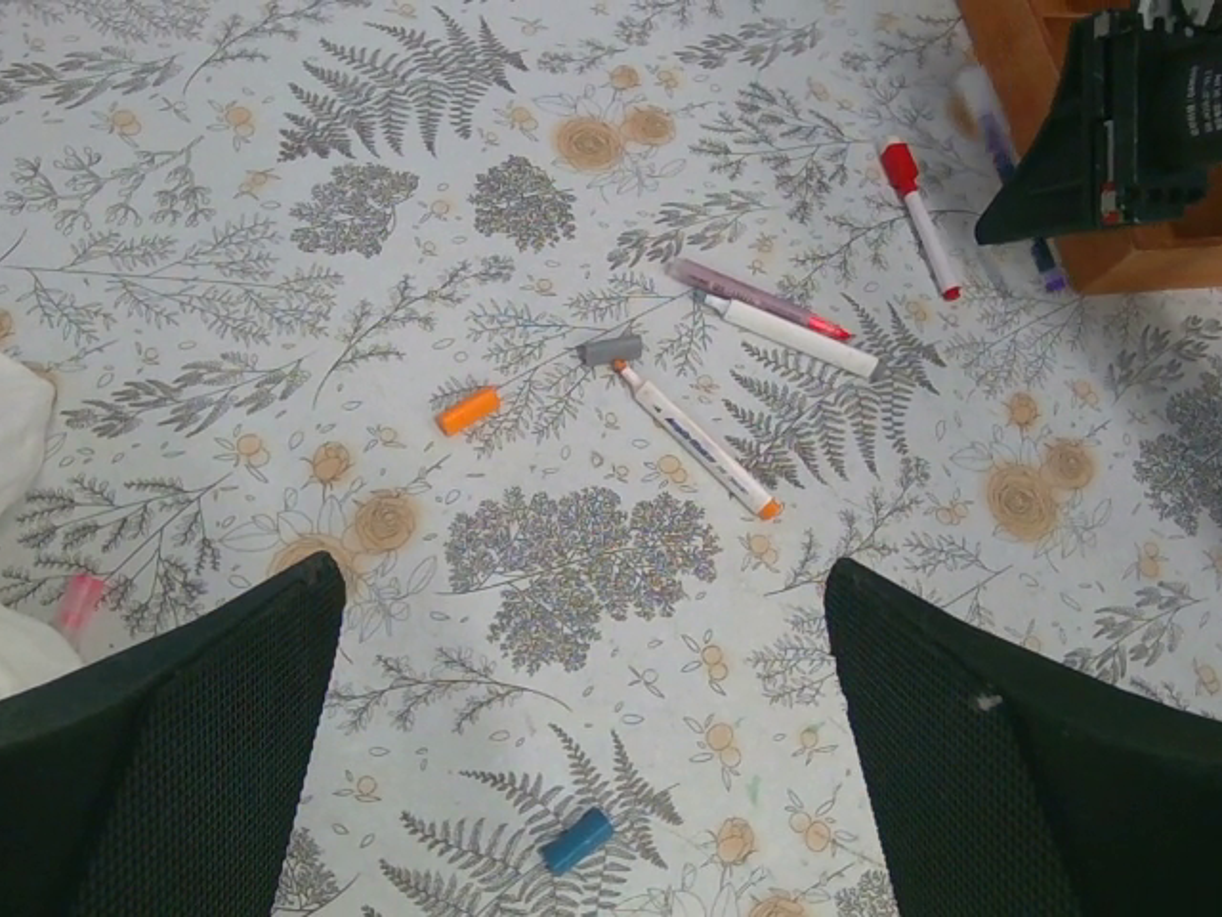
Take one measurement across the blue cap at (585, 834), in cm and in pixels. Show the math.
True size ~ 3.1 cm
Endpoints: (548, 866), (607, 817)
Size in pixels = sqrt((607 - 548)**2 + (866 - 817)**2) = 77 px
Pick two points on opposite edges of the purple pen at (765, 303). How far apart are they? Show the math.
True size ~ 10.7 cm
Endpoints: (669, 265), (850, 337)
Size in pixels = sqrt((850 - 669)**2 + (337 - 265)**2) = 195 px
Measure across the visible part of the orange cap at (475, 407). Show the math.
True size ~ 3.1 cm
Endpoints: (442, 428), (497, 394)
Size in pixels = sqrt((497 - 442)**2 + (428 - 394)**2) = 65 px
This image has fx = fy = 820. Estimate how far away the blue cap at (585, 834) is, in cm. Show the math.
Depth = focal length * true size / size in pixels = 820 * 3.1 / 77 = 33.0 cm
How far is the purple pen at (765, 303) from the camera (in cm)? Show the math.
Depth = focal length * true size / size in pixels = 820 * 10.7 / 195 = 45.0 cm
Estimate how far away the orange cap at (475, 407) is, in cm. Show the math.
Depth = focal length * true size / size in pixels = 820 * 3.1 / 65 = 39.1 cm
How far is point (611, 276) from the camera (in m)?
0.448
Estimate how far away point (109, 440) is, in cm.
37.5
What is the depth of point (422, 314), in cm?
42.2
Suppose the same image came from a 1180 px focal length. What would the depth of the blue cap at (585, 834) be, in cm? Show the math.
Depth = focal length * true size / size in pixels = 1180 * 3.1 / 77 = 47.5 cm
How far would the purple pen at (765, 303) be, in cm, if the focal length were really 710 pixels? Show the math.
Depth = focal length * true size / size in pixels = 710 * 10.7 / 195 = 39.0 cm
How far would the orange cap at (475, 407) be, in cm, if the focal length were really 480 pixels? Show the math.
Depth = focal length * true size / size in pixels = 480 * 3.1 / 65 = 22.9 cm
